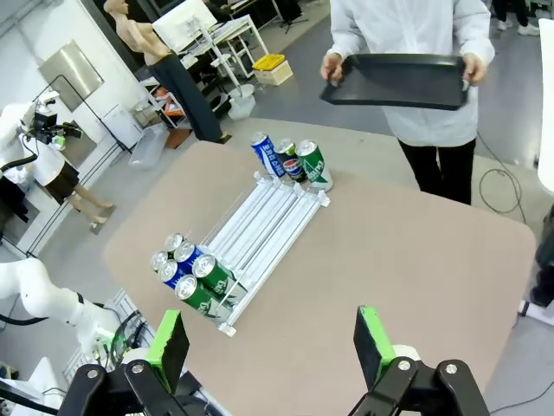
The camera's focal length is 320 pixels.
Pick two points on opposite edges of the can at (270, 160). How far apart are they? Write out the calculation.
Actual size ~ 13.9 cm
Edges: (255, 133), (280, 177)
Apparent size = sqrt((280 - 255)**2 + (177 - 133)**2) = 51 px
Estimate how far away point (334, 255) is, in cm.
64.2
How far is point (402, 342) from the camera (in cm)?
47.8
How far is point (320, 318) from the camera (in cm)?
57.1
